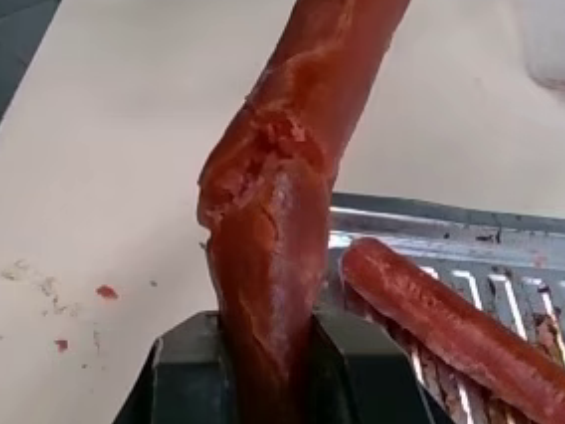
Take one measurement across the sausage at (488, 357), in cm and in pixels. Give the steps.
Physical size ≈ 1.7 cm
Opposite edges: (473, 380), (508, 330)
Size in the image = √((508 − 473)² + (380 − 330)²) = 61 px
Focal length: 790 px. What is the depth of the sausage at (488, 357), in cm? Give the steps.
Distance = focal length × physical size ÷ size in the image = 790 × 1.7 ÷ 61 = 22.0 cm
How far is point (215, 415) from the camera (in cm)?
7.0
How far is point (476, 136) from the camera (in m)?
0.309
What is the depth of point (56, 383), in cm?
20.1
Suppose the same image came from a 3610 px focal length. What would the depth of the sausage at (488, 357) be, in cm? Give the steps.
Distance = focal length × physical size ÷ size in the image = 3610 × 1.7 ÷ 61 = 100.6 cm
